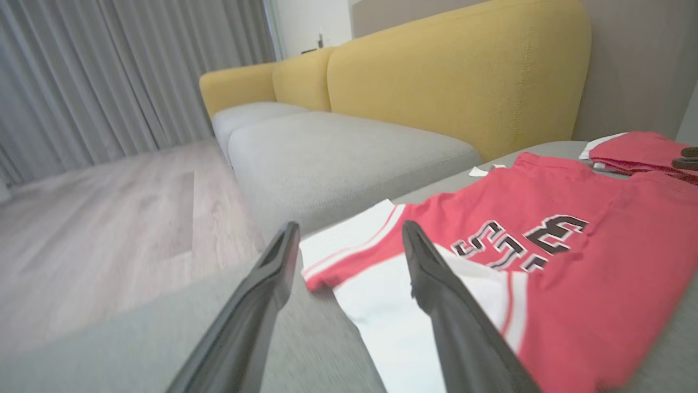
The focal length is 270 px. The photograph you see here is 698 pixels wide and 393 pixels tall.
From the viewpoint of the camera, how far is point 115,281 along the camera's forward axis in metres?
0.92

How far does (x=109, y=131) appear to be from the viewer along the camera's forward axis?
2715 mm

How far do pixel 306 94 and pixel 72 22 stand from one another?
2.55 meters

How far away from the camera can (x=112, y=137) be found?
108.01 inches

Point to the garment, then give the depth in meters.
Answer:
(572,284), 0.187 meters

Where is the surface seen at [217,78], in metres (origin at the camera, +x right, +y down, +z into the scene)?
(-1.161, -1.146, 2.318)

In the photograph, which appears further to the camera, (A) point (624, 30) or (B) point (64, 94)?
(B) point (64, 94)

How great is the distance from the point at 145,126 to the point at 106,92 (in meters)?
0.45

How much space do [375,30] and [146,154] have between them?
2703 millimetres

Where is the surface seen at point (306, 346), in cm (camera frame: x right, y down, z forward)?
(-3.2, 10.3, 19.6)

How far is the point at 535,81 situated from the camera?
609 mm

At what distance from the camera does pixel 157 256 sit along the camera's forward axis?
103.6 centimetres

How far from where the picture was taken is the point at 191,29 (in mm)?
2731

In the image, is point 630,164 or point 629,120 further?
point 629,120

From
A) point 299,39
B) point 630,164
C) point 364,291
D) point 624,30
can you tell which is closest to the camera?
point 364,291

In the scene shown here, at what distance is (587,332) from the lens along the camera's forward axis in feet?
0.50

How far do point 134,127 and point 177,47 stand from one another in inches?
38.45

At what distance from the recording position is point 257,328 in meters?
0.07
